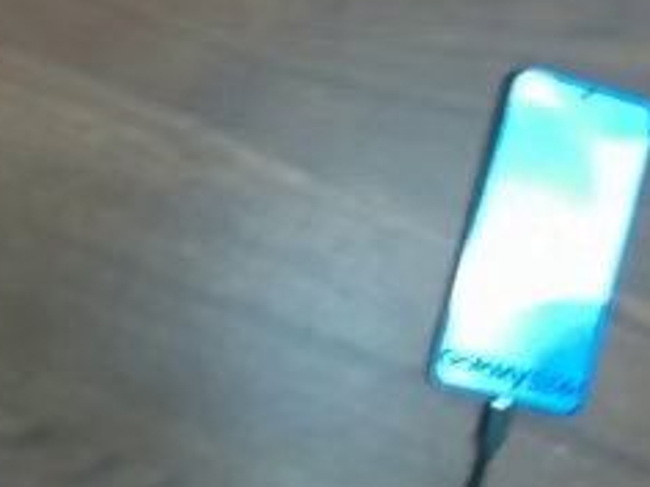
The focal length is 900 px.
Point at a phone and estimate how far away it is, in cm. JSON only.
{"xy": [574, 130], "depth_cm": 42.6}
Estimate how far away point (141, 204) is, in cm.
42.4
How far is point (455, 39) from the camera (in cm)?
43.1
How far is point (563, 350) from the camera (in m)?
0.430
